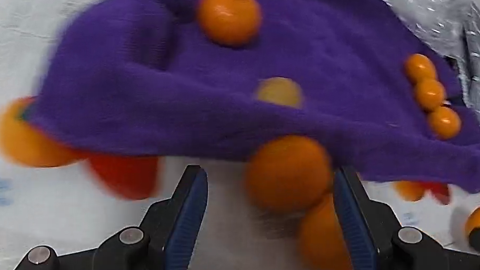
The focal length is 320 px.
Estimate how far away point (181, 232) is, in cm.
8.1
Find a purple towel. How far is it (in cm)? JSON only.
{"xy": [136, 80], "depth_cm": 12.4}
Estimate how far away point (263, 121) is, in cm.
15.2
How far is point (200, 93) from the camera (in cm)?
13.6
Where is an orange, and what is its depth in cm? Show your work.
Location: (288, 173)
Opposite edges: (244, 185), (330, 163)
Size in pixels = √((330 - 244)² + (185 - 163)²) = 89 px
True size ≈ 4.2 cm
Depth = focal length × true size / size in pixels = 320 × 4.2 / 89 = 15.1 cm
